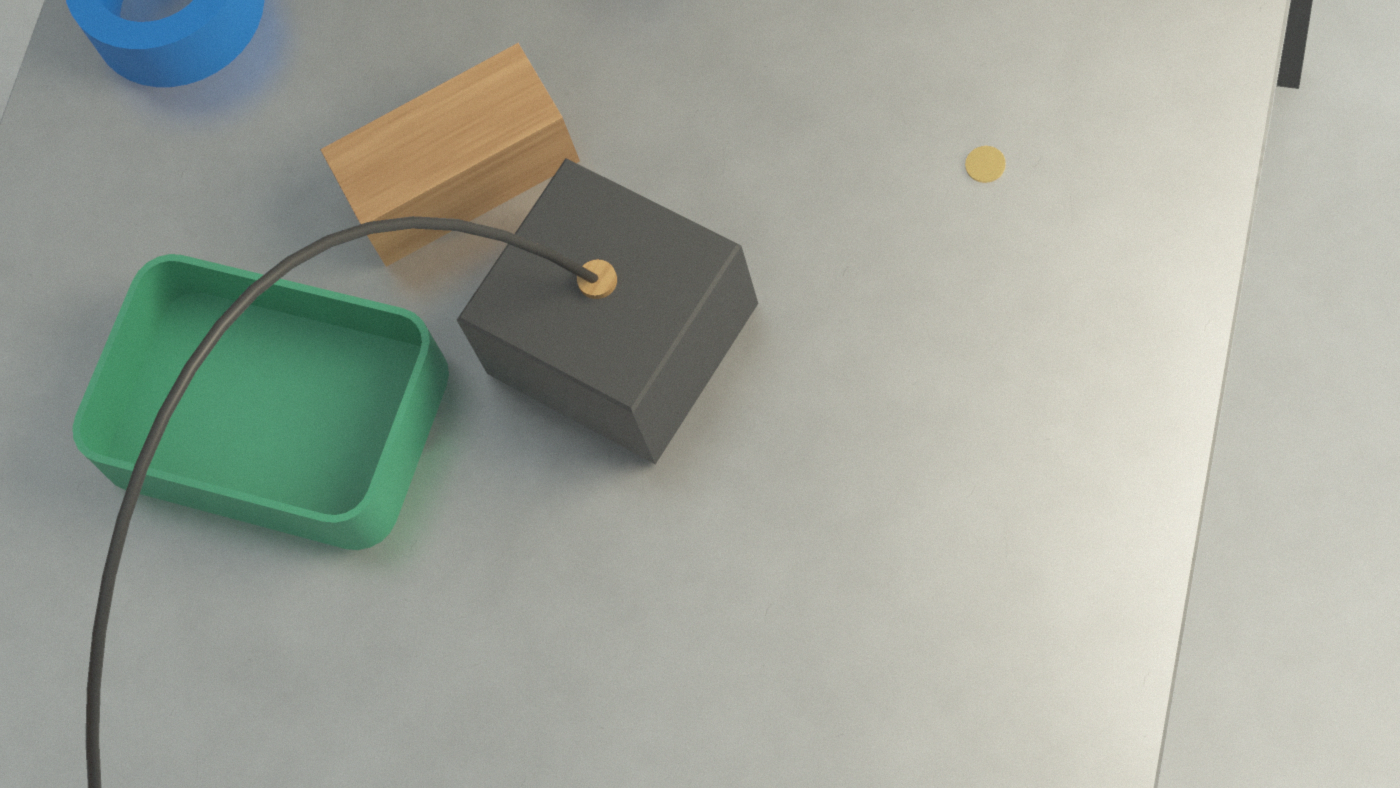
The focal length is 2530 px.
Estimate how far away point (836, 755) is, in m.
1.37
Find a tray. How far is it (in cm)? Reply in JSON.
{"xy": [266, 401], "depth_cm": 149.4}
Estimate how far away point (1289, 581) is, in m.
2.12
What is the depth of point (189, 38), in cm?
154.9
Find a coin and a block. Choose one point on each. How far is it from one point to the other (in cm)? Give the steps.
Coin: pixel (985, 164), depth ~ 148.7 cm
Block: pixel (452, 151), depth ~ 147.9 cm
Gap in the image plane ~ 31.2 cm
Depth gap = 148.7 - 147.9 = 0.8 cm
Straight-line distance = sqrt(gap in the image plane**2 + depth gap**2) = sqrt(31.2**2 + 0.8**2) = 31.2 cm
